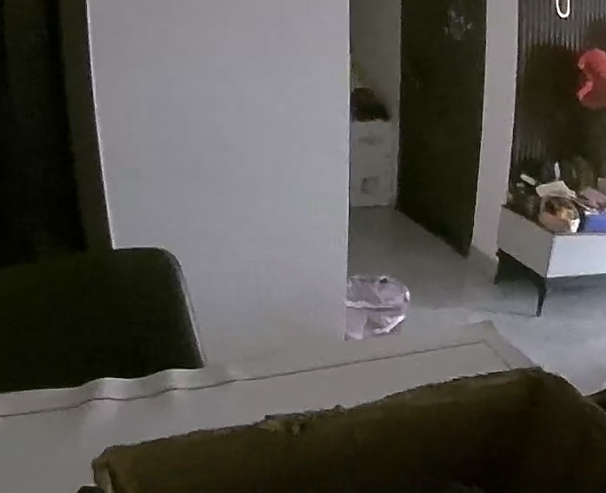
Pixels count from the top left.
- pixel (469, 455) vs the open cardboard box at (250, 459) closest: the open cardboard box at (250, 459)
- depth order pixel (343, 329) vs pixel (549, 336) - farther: pixel (549, 336)
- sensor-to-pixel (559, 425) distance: 9.8 inches
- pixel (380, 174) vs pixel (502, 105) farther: pixel (380, 174)
